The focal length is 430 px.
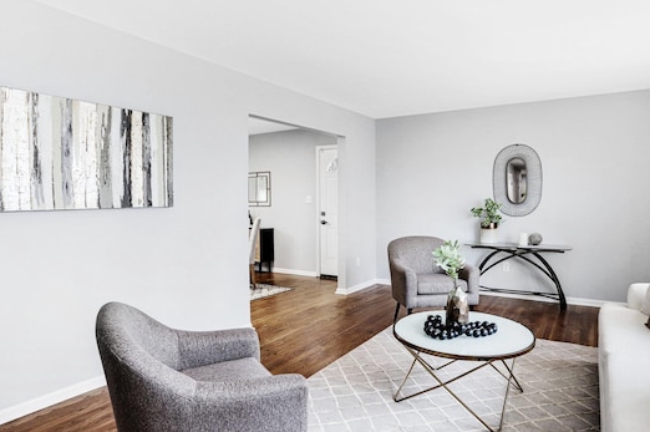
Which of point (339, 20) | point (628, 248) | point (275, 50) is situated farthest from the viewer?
point (628, 248)

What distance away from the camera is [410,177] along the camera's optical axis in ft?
20.0

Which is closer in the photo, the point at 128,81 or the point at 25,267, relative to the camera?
the point at 25,267

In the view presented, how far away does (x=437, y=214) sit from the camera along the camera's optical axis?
5.91 meters

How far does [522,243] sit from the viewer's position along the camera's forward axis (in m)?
5.11

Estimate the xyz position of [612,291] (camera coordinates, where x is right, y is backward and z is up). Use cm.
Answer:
(325, -494, -86)

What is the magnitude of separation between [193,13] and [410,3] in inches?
53.1

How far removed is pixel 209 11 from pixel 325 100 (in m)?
2.54

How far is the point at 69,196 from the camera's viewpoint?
263 centimetres

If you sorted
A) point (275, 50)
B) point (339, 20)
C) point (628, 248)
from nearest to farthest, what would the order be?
point (339, 20), point (275, 50), point (628, 248)

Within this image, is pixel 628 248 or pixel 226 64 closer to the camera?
pixel 226 64

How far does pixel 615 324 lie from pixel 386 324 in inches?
80.4

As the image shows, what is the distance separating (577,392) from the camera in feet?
9.11

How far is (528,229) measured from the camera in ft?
17.6

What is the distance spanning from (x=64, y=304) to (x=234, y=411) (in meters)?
1.74

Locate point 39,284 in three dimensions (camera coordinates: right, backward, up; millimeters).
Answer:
(-1690, -2569, -403)

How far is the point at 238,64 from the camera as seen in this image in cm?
369

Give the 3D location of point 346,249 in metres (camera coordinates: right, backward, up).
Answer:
(0.29, -5.78, -0.44)

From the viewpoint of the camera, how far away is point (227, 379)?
1.93 m

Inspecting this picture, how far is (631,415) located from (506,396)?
0.84 metres

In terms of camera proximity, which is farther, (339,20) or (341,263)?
(341,263)

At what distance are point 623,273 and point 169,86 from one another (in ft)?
16.6

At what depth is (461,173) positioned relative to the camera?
5.74 metres
